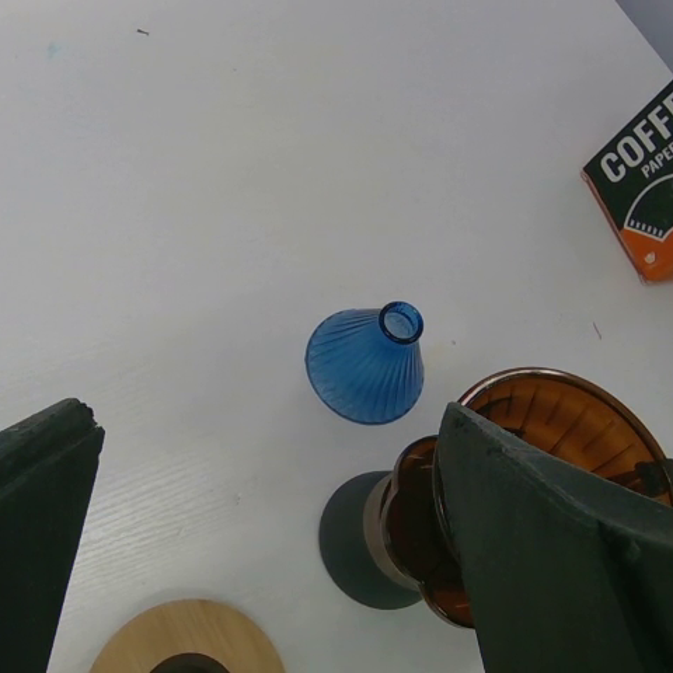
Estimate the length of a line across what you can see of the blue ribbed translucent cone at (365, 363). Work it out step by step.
Actual size ~ 8.6 cm
Edges: (306, 363), (422, 363)
Size in the image = 422 - 306 = 116 px
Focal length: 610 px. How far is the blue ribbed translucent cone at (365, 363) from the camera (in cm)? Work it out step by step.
Depth = focal length * actual size / size in the image = 610 * 8.6 / 116 = 45.2 cm
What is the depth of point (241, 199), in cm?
51.3
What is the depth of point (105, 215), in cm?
48.2
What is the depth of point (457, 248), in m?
0.536
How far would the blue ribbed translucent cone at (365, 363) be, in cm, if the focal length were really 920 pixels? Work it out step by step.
Depth = focal length * actual size / size in the image = 920 * 8.6 / 116 = 68.2 cm
